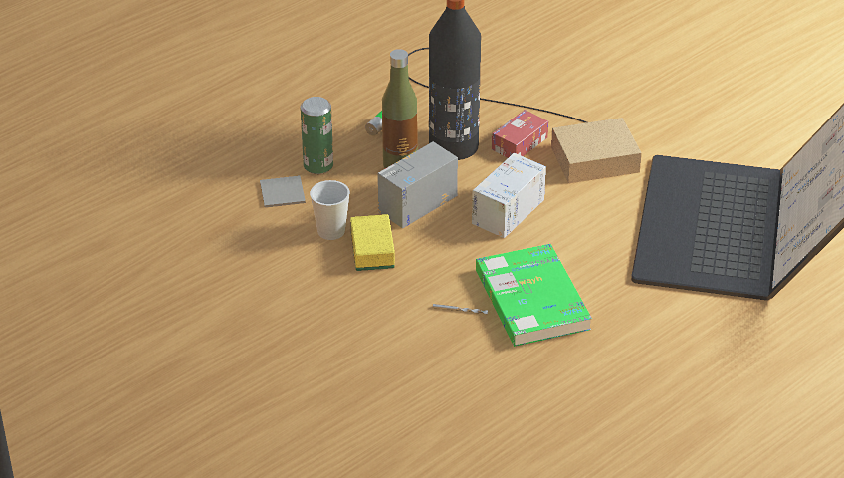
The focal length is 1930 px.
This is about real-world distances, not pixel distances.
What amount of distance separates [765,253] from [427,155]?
584mm

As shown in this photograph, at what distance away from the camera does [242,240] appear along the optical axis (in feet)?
10.540

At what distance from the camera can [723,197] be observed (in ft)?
10.758

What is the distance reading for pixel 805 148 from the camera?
3276mm

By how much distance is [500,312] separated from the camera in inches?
120.34

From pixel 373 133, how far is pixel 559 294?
0.540 meters

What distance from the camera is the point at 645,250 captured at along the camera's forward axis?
10.414 feet

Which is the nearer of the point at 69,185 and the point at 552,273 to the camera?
the point at 552,273

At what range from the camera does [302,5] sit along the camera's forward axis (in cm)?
374.9

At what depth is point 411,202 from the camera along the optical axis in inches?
126.63

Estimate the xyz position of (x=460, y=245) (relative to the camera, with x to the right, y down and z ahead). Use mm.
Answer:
(64, 11, 3203)

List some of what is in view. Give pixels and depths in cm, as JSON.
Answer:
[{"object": "box", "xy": [595, 150], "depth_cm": 332.5}]

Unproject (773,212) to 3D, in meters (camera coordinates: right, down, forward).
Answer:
(0.592, -0.044, 3.248)

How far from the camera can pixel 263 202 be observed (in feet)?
10.789

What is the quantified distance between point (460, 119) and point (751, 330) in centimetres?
63.5

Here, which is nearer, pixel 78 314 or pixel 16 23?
pixel 78 314

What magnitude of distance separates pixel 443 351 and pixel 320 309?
0.217 meters

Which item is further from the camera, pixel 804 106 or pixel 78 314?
pixel 804 106
